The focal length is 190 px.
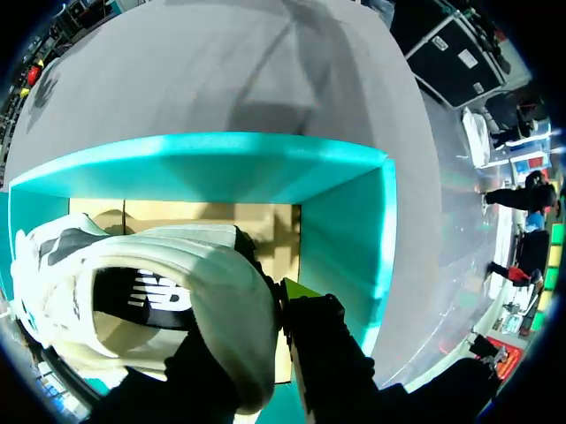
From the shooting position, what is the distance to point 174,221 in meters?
0.183

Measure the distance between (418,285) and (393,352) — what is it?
0.490 feet

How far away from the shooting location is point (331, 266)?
0.120m

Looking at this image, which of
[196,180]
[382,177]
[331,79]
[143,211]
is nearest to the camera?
[382,177]

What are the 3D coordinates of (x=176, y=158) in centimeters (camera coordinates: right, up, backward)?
(-3.9, 2.0, -6.3)

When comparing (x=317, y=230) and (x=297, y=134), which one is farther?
(x=297, y=134)

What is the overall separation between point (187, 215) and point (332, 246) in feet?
0.489

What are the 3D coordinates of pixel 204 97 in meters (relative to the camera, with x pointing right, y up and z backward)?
(-0.091, 0.145, -0.194)

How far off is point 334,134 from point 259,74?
131 mm

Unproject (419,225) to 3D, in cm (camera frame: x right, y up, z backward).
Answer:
(23.1, -2.3, -23.7)

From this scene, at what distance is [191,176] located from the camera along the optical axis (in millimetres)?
89

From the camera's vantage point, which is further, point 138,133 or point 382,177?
point 138,133

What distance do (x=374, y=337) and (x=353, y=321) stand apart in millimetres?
16

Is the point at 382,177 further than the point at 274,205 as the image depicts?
No

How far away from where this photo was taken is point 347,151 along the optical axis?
0.066m

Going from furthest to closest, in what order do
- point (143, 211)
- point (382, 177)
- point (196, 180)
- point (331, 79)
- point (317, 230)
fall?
point (331, 79) > point (143, 211) > point (317, 230) > point (196, 180) > point (382, 177)

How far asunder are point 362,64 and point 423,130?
6.46 inches

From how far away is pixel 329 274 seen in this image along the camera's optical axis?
0.403 ft

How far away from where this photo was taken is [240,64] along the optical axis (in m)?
0.200

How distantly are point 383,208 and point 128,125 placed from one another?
0.297 meters

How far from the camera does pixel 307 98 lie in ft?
0.694

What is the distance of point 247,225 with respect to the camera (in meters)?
0.194

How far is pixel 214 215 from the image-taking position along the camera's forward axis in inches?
7.46
